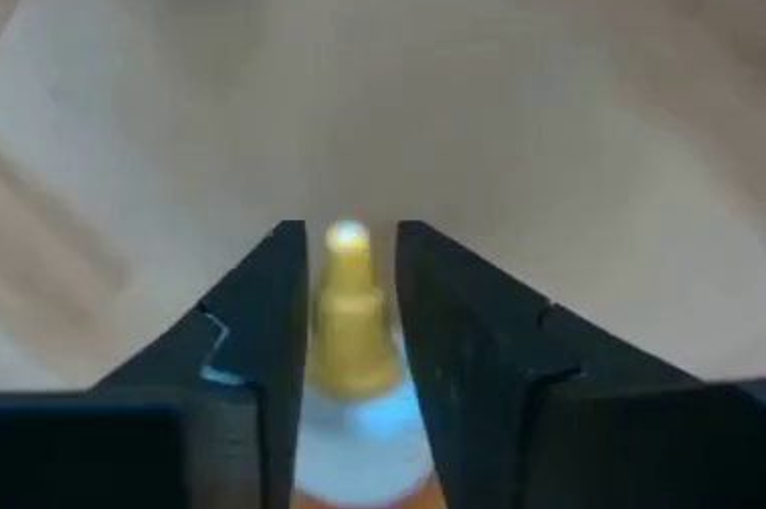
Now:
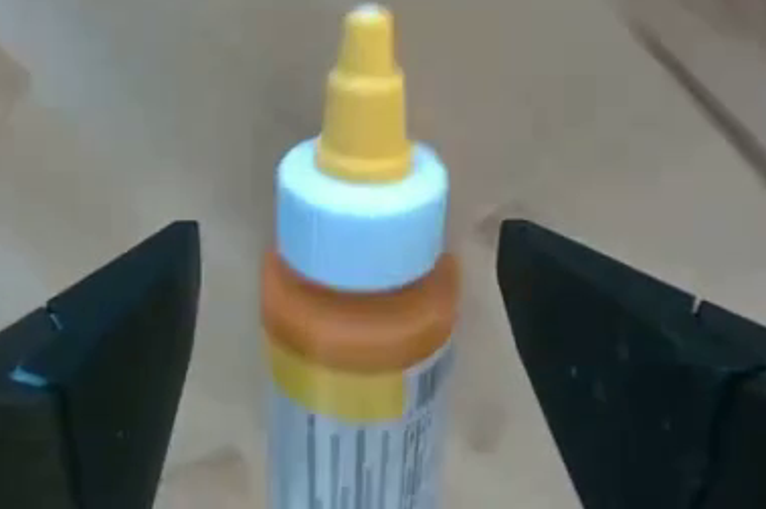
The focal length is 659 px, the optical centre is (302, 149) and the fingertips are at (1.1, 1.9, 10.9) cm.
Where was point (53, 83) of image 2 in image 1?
[153, 279]
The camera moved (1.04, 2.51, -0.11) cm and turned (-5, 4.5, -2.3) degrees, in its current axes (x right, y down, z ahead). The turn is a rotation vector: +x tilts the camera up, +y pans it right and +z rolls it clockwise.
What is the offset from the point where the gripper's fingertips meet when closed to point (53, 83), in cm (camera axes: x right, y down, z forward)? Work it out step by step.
Same point in image 1: (153, 279)
Lens distortion: small
Without the rotation = (153, 279) rotated by (5, -4.5, 2.3) degrees = (96, 215)
Parallax in y = 215 - 83 = 132 px
Pixels from centre = 215 - 149 = 66 px
Depth = (focal length * move down - pixels from centre * move ahead) / parallax = (659 * 2.51 - 66 * (-0.11)) / 132 = (1654.09 - (-7.26)) / 132 = 1661.35 / 132 = 12.6 cm
Right of the camera = (x - centre x) * depth / focal length = (53 - 302) * 12.6 / 659 = -4.8 cm
Down from the camera = (y - centre y) * depth / focal length = (83 - 149) * 12.6 / 659 = -1.3 cm
Offset = (right, down, depth) - fingertips = (-4.8, -1.3, 12.6) - (1.1, 1.9, 10.9) = (-5.9, -3.2, 1.7) cm
Between the fingers? no
